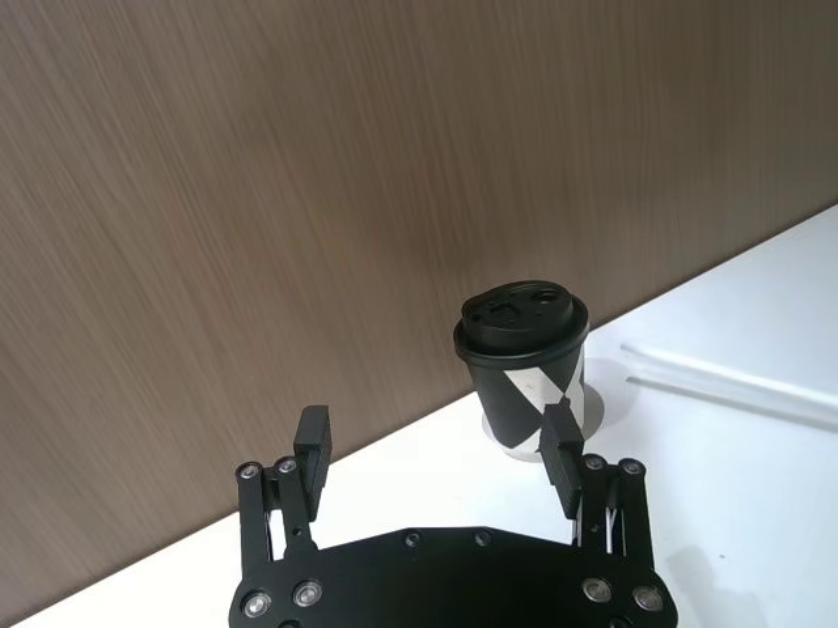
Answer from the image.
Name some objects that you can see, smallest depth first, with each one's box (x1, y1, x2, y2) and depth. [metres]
black and white paper cup: [454, 281, 589, 462]; 0.311 m
white plastic straw: [621, 343, 838, 415]; 0.400 m

